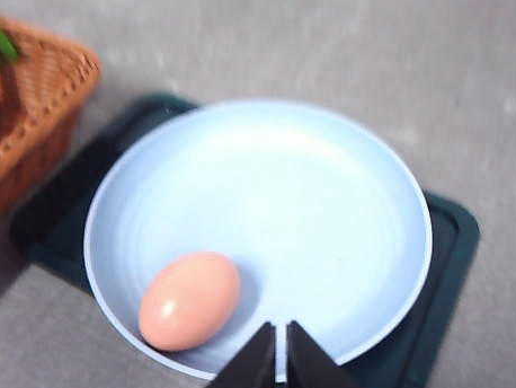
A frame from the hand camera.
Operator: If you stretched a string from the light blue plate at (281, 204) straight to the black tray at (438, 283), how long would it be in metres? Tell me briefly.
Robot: Around 0.108m.
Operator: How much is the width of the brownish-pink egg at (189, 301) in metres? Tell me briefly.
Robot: It measures about 0.059m.
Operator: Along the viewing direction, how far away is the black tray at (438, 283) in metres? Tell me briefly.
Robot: Depth: 0.299m.
